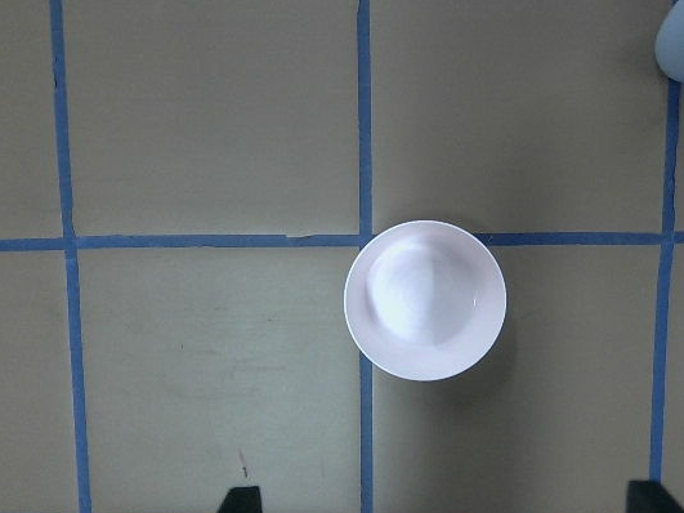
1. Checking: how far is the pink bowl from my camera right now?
0.476 meters
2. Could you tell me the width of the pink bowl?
0.119 meters
